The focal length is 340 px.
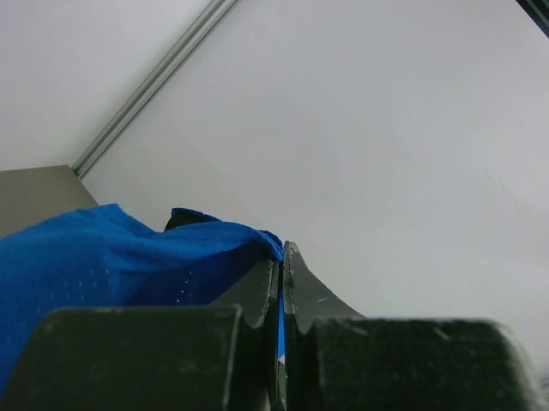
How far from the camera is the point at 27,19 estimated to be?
46.5 cm

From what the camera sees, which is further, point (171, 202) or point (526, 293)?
point (171, 202)

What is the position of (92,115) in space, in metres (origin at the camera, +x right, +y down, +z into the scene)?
(-0.416, -0.203, 0.740)

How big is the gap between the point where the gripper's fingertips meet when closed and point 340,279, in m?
0.635

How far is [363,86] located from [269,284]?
0.647 metres

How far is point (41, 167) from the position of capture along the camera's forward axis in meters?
0.776

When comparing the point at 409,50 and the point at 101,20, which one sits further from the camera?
the point at 409,50

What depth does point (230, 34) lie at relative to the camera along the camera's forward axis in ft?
2.332

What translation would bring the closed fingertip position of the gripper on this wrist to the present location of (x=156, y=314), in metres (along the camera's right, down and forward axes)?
(-0.014, -0.008, -0.115)

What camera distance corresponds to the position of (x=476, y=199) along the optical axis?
2.122ft

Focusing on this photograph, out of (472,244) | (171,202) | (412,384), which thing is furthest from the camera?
(171,202)

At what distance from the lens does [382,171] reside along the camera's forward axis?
0.683 m

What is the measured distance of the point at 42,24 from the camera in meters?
0.486

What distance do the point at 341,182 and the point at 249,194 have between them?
21.1 centimetres

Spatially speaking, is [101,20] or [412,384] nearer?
[412,384]

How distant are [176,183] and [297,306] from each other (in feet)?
2.573

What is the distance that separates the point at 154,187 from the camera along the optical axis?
0.833 m

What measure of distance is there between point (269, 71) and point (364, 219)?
14.66 inches

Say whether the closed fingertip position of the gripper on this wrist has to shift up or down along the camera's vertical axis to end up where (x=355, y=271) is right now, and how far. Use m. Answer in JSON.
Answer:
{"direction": "down", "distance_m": 0.126}

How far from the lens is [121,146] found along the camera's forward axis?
836 millimetres

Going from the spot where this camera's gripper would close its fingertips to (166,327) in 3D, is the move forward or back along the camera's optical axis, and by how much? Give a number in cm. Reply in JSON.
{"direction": "back", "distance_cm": 11.6}

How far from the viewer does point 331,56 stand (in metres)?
0.666

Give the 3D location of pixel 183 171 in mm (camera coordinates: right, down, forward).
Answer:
(-230, -83, 804)

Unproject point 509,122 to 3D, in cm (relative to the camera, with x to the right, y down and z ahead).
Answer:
(42.2, -15.4, 60.8)

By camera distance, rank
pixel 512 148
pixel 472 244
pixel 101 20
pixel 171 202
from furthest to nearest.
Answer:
1. pixel 171 202
2. pixel 472 244
3. pixel 512 148
4. pixel 101 20

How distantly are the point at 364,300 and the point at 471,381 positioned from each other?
0.762m

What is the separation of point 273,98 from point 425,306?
0.551m
